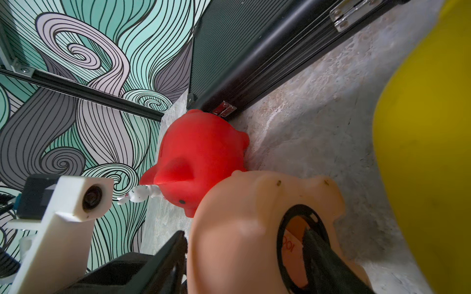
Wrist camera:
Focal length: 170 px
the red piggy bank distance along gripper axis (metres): 0.086
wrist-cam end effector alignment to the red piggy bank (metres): left: 0.043 / up: 0.005
